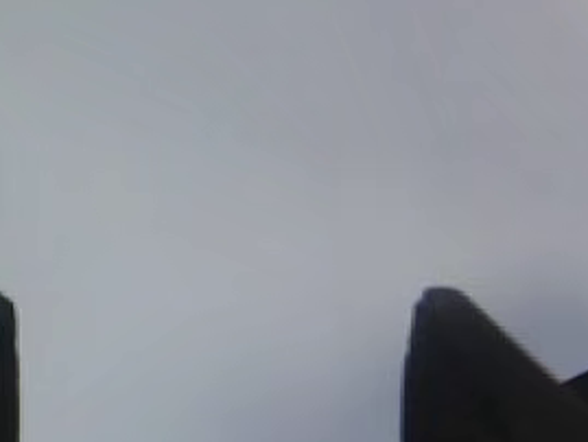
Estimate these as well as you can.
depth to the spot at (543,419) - 9.5 centimeters
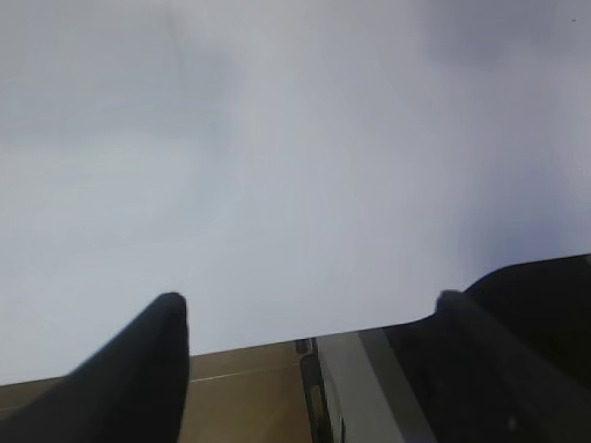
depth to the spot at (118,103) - 29.2 centimeters
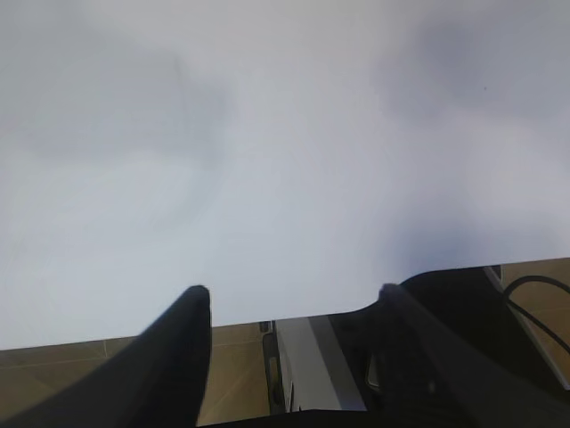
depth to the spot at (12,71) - 27.5 centimeters
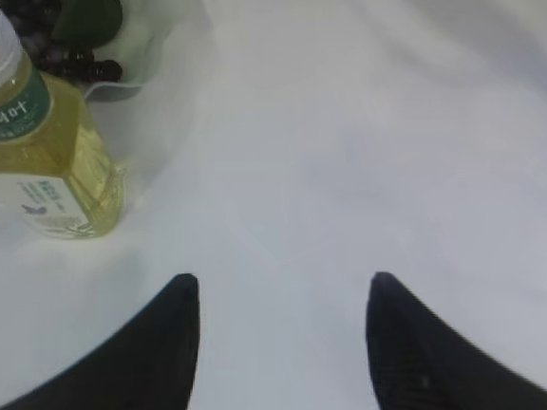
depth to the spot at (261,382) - 34.3 centimeters
